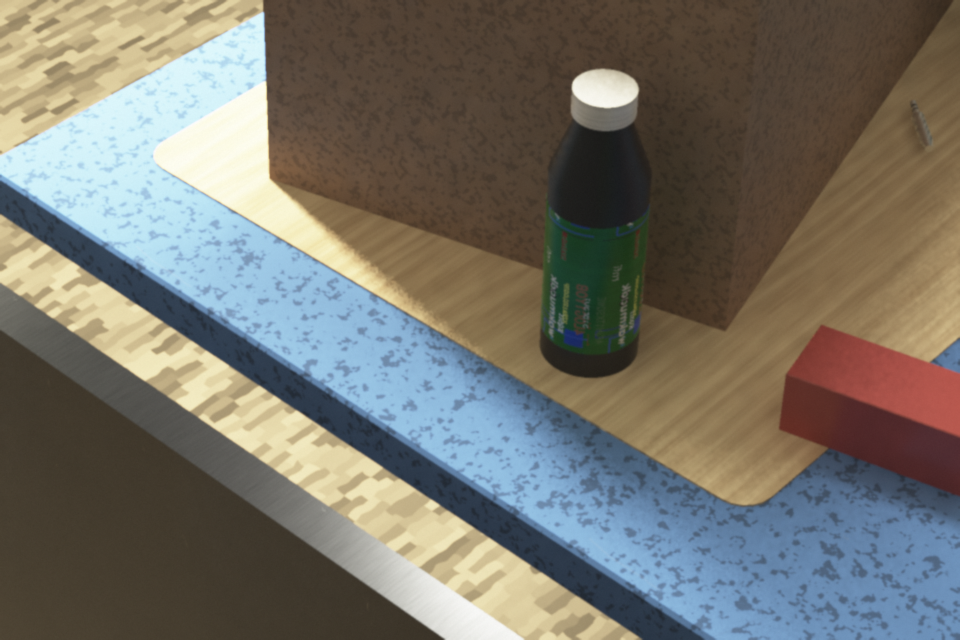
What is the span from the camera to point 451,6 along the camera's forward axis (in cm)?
129.1

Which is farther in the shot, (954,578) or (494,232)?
(494,232)

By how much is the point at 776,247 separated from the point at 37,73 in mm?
1758

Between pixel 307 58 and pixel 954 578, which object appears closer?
pixel 954 578

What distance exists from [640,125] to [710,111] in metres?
0.040

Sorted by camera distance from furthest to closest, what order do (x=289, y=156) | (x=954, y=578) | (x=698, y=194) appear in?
(x=289, y=156) → (x=698, y=194) → (x=954, y=578)

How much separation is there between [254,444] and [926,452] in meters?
1.364

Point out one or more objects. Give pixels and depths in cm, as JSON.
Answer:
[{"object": "bottle", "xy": [596, 231], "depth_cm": 124.3}]

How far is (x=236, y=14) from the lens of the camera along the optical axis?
3.089 metres

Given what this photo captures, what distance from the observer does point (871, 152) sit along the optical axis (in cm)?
144.7

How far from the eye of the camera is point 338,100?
4.466 feet

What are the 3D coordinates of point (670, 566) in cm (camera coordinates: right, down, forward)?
(8.5, 11.0, 120.6)

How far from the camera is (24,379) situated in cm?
112.9

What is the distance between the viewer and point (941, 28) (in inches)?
60.65

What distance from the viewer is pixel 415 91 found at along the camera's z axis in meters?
1.334

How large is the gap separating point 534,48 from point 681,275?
0.444 ft

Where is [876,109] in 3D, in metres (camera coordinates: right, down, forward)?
(0.216, -0.115, 1.473)

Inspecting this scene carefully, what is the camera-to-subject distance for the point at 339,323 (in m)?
1.330
